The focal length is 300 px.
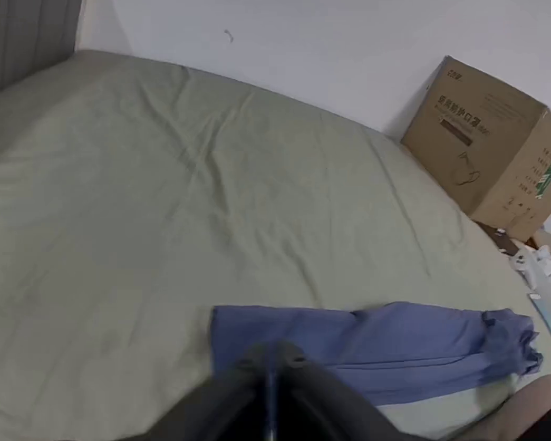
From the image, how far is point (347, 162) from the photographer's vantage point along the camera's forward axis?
32.33 inches

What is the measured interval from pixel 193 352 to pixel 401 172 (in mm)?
914

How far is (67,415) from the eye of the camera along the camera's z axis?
175 millimetres

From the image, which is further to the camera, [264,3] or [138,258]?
[264,3]

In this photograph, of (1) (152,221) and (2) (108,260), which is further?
(1) (152,221)

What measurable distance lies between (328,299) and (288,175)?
0.998 feet

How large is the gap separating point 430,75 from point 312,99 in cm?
59.5

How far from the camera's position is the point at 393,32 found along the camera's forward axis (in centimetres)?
104.7

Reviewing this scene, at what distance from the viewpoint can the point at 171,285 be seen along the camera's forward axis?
1.057ft

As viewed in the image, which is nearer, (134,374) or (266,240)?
(134,374)

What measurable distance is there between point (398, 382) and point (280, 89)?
1137mm

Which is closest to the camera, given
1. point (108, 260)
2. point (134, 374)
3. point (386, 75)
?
point (134, 374)

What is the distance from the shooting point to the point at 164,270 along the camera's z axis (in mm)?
333

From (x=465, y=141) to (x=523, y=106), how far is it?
28.6 cm

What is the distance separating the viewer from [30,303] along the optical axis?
230mm

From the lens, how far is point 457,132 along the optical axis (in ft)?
3.439

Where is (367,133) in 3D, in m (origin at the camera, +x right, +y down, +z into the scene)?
(0.394, -0.372, 1.209)

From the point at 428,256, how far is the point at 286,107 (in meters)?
0.715

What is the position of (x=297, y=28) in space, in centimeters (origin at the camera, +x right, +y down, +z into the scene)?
(8.9, -74.3, 101.0)

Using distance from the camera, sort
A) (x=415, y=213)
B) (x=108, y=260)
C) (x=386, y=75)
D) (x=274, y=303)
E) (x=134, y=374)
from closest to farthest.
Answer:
(x=134, y=374)
(x=108, y=260)
(x=274, y=303)
(x=415, y=213)
(x=386, y=75)

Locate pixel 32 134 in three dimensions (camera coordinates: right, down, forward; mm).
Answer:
(-444, -159, 417)

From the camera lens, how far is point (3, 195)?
30.1 cm

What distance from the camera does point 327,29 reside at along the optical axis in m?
1.025
